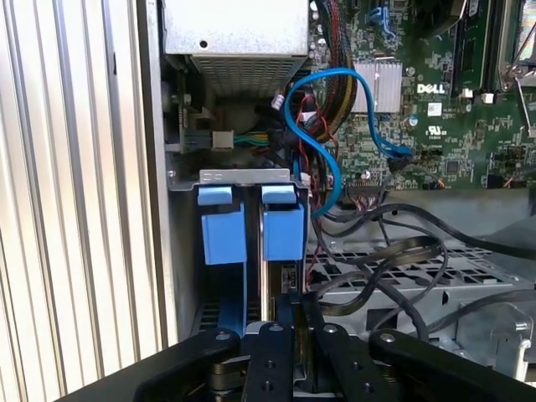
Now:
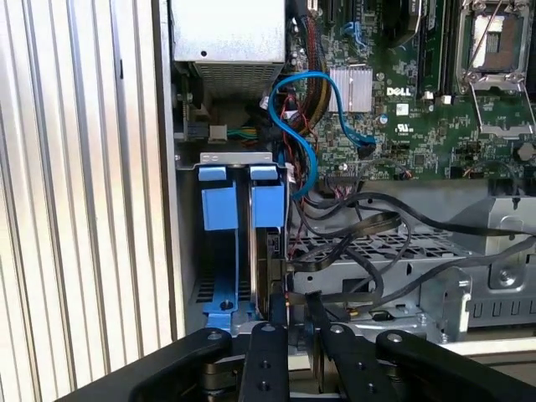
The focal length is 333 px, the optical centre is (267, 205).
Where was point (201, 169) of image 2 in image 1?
[201, 190]
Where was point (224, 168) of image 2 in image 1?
[229, 189]
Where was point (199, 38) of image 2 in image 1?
[198, 25]
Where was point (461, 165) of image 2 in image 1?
[500, 173]
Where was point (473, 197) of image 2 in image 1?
[513, 209]
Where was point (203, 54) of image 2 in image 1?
[203, 44]
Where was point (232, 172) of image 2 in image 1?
[239, 192]
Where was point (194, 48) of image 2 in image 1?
[191, 38]
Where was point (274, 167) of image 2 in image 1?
[291, 188]
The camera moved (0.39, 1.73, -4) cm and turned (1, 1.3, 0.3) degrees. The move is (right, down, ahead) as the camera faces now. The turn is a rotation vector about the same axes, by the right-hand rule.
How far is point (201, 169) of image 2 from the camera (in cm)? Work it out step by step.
In image 1: (201, 190)
Lens distortion: small
Corrected for the turn = (201, 190) rotated by (-1, -1.3, -0.3) degrees = (193, 196)
Disparity in y = 196 − 169 = 27 px
Pixels from centre = 196 − 205 = -9 px
Depth = (focal length × move down − pixels from centre × move ahead) / disparity = (333 × 1.73 − (-9) × (-4)) / 27 = (576.09 − 36) / 27 = 540.09 / 27 = 20.0 cm
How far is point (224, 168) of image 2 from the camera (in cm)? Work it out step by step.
In image 1: (229, 189)
Lens distortion: small
Corrected for the turn = (229, 189) rotated by (-1, -1.3, -0.3) degrees = (221, 195)
Disparity in y = 195 − 168 = 27 px
Pixels from centre = 195 − 205 = -10 px
Depth = (focal length × move down − pixels from centre × move ahead) / disparity = (333 × 1.73 − (-10) × (-4)) / 27 = (576.09 − 40) / 27 = 536.09 / 27 = 19.9 cm
